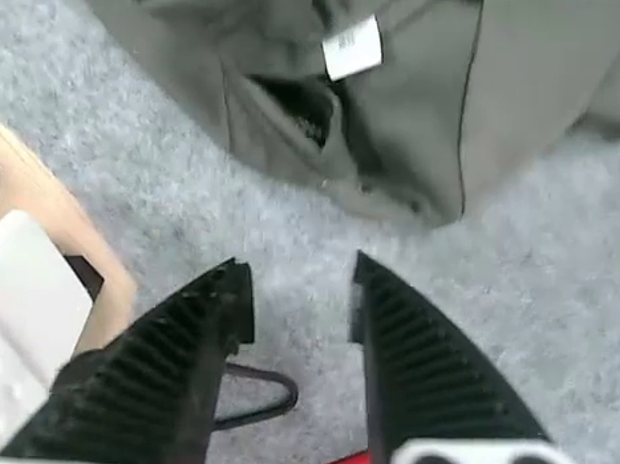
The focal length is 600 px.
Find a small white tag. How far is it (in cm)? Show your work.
Location: (351, 47)
Endpoints: (324, 60), (380, 38)
Apparent span = sqrt((380 - 324)^2 + (60 - 38)^2) = 60 px
Physical span: about 1.8 cm
Depth = focal length * physical span / apparent span = 600 * 1.8 / 60 = 18.0 cm
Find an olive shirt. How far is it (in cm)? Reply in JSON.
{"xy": [530, 55], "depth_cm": 19.1}
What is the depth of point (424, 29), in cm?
18.7
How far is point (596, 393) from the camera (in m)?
0.255
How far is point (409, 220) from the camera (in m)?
0.216
